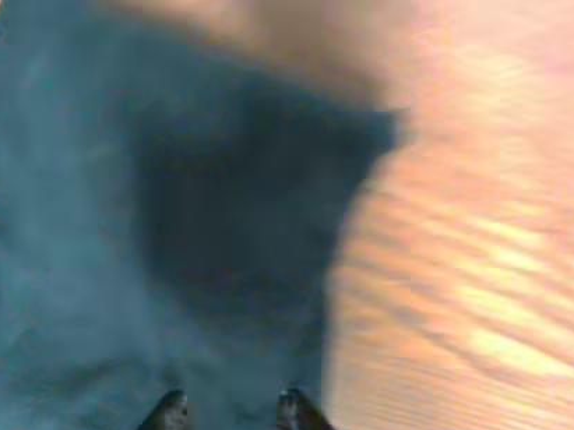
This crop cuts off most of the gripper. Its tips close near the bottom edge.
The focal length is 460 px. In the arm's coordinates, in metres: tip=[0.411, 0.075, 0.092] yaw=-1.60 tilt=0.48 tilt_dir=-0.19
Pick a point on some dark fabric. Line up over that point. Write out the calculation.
Dark fabric: pixel (112, 284)
Spot straight below the gripper: (214, 339)
Offset right in the image ≈ -0.041 m
Offset up in the image ≈ 0.023 m
Image right, in the arm's axes = (cos(yaw), sin(yaw)) = (cos(-1.60), sin(-1.60)) = (-0.029, -1.000)
Image up, in the arm's axes = (-sin(yaw), cos(yaw)) = (1.000, -0.029)
Move = offset right × image right + offset up × image up = -0.041 × (-0.029, -1.000) + 0.023 × (1.000, -0.029) = (0.024, 0.040) m
New position = tip + move = (0.411, 0.075) + (0.024, 0.040) = (0.435, 0.115) m
Distance to move = √(0.024² + 0.040²) = 0.047 m
Lined up already (within 0.02 m)? 0.047 ≥ 0.02, so no
